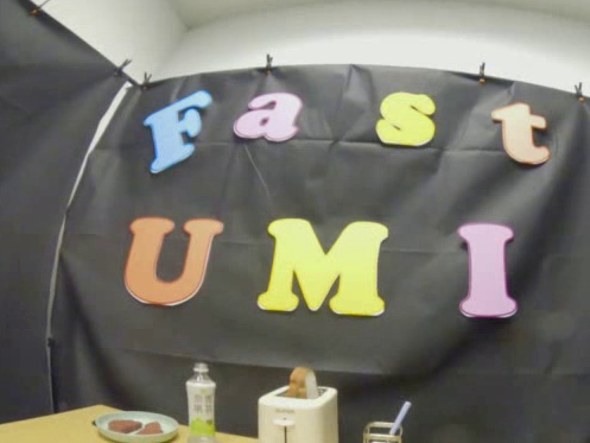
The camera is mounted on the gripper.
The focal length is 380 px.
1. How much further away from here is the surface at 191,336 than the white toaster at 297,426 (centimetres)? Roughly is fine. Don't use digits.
Forty centimetres
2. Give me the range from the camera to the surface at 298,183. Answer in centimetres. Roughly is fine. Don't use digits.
One hundred thirteen centimetres
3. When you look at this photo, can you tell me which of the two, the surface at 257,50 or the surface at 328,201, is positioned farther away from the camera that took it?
The surface at 257,50
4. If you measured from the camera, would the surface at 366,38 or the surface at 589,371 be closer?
The surface at 589,371
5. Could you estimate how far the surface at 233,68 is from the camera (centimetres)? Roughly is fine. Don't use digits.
One hundred forty-six centimetres
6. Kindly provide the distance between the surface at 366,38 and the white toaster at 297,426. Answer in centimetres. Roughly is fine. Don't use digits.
One hundred fifty-five centimetres
